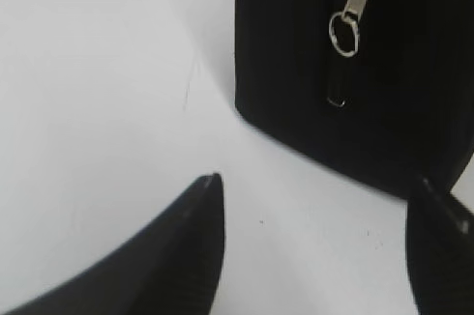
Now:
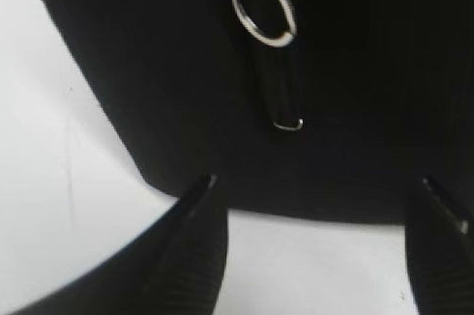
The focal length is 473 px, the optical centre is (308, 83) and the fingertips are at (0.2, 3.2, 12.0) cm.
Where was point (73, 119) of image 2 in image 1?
[200, 51]
